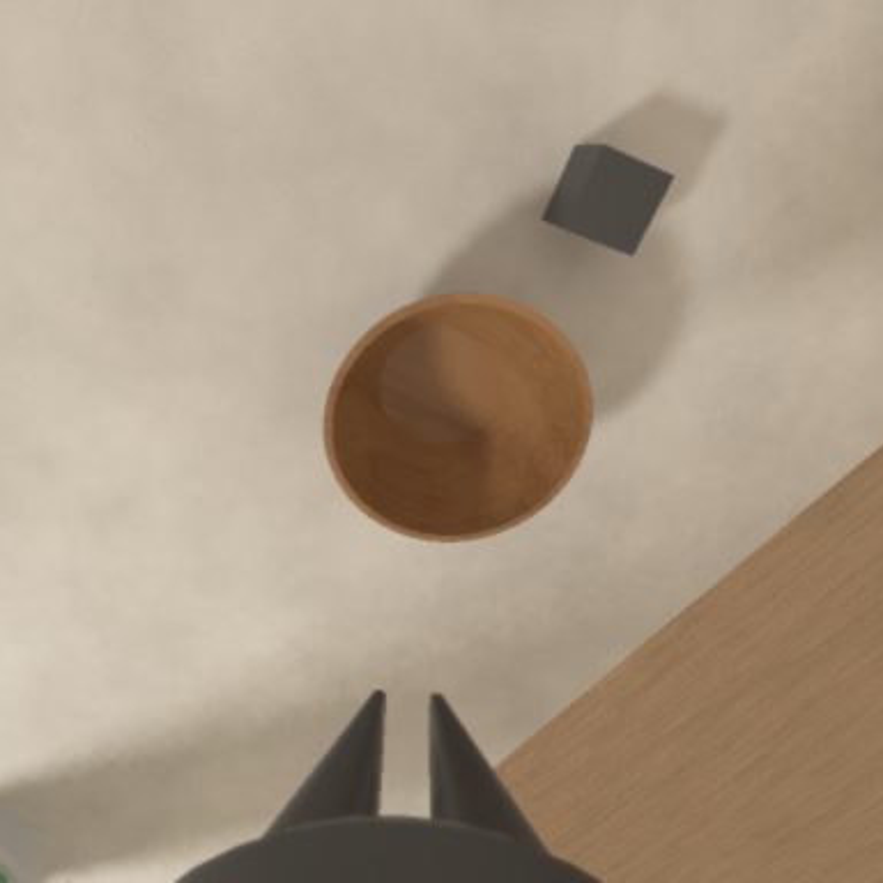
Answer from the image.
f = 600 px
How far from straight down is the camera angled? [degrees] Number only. 27
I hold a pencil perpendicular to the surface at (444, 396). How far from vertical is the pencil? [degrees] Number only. 0
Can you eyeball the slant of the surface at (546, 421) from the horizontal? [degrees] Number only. 66
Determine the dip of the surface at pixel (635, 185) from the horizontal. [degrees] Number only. 0
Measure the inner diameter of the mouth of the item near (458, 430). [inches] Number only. 3
